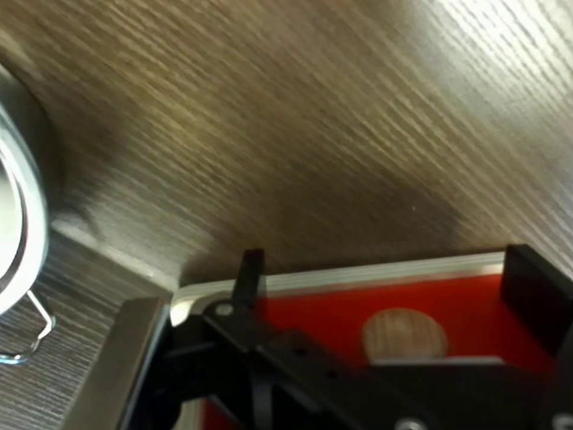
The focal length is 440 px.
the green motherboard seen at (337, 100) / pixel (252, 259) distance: Not in frame
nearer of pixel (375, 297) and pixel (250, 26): Pixel (250, 26)
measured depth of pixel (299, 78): 14.6 cm
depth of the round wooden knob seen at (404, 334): 14.5 cm
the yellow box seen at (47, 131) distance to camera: Not in view
